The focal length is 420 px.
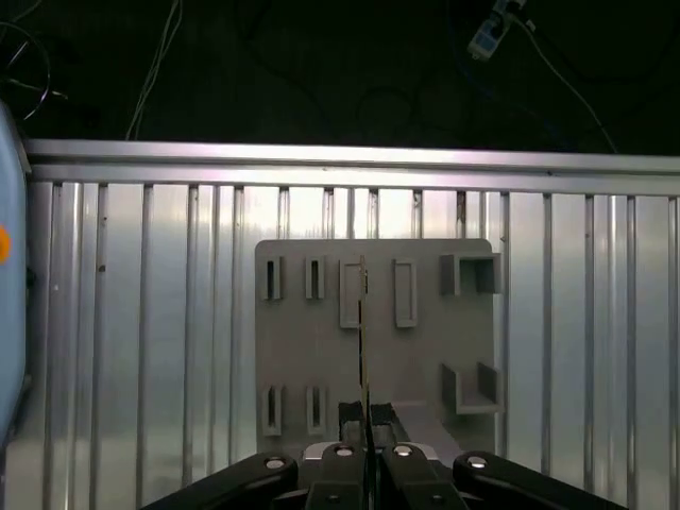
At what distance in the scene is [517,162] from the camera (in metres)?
0.380

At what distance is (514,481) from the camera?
0.324 feet

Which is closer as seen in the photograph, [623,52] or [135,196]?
[135,196]

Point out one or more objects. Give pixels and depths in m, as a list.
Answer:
- dark floor [319, 74]: 1.209 m
- grey holder tray [319, 351]: 0.361 m

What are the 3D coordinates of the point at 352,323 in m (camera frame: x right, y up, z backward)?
(0.010, -0.053, -0.352)

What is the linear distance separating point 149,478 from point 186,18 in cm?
126.0

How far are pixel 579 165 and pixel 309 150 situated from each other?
246 mm

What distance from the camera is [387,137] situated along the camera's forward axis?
1209mm

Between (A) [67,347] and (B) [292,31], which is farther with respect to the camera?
(B) [292,31]

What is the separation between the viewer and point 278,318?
0.361 metres

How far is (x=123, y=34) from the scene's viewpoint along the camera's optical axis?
1.203m

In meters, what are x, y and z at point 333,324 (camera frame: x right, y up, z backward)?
(-0.006, -0.055, -0.362)

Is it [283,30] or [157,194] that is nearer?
[157,194]

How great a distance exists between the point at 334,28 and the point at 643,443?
122.2 cm

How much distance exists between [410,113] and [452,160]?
2.975ft

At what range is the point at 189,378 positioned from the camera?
36.6cm

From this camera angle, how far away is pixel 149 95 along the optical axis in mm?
1196

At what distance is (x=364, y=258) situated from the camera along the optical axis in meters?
0.359
